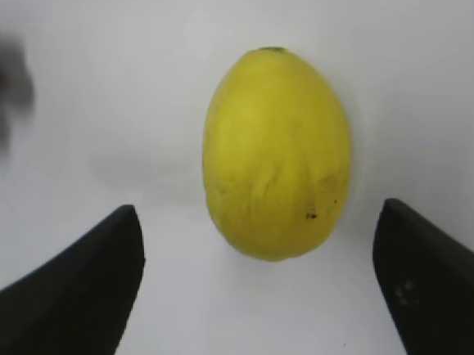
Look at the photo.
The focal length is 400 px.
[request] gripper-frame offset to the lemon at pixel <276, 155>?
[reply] 0.5 centimetres right / 2.2 centimetres up / 1.0 centimetres forward
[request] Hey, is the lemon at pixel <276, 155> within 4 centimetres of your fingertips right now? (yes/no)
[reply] Yes
